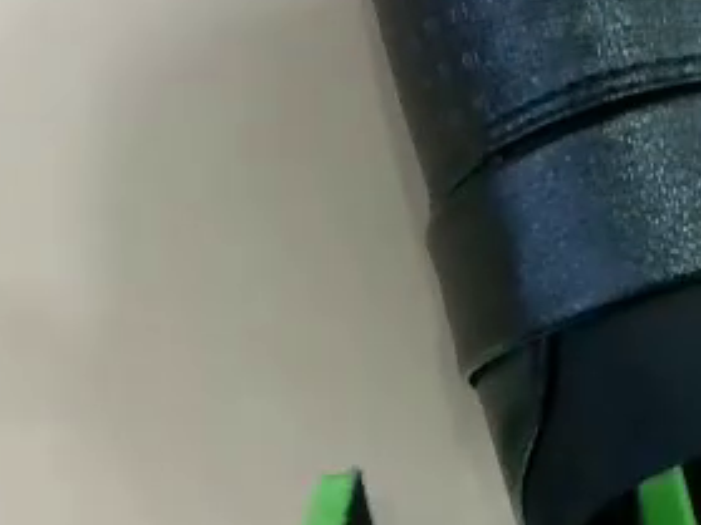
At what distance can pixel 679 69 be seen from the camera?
104 millimetres

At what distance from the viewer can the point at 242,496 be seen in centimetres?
22.6

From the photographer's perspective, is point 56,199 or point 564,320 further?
point 56,199

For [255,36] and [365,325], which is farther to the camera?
[365,325]

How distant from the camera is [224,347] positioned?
0.676 ft

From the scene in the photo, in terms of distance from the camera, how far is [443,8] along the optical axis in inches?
4.67

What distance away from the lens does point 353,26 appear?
17.4 cm

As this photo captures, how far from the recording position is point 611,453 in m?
0.109

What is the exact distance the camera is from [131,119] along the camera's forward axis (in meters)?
0.182

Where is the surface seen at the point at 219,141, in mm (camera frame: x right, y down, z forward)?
(-27, -24, 185)

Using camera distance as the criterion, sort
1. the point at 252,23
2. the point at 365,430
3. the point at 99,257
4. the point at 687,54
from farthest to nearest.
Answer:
the point at 365,430 → the point at 99,257 → the point at 252,23 → the point at 687,54

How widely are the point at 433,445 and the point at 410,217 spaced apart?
0.061m

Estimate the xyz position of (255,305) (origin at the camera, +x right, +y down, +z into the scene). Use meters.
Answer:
(-0.021, 0.009, 0.202)

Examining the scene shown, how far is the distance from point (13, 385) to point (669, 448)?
16.0cm

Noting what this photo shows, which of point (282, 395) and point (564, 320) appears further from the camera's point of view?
point (282, 395)

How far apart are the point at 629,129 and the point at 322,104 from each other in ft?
0.286

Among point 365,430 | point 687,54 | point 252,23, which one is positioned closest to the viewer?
point 687,54

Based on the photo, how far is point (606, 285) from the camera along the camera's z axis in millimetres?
107

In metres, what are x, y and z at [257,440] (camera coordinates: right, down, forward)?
(-0.023, 0.043, 0.218)

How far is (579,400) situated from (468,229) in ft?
0.089

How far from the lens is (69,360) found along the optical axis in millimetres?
207

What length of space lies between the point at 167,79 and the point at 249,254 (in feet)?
0.138
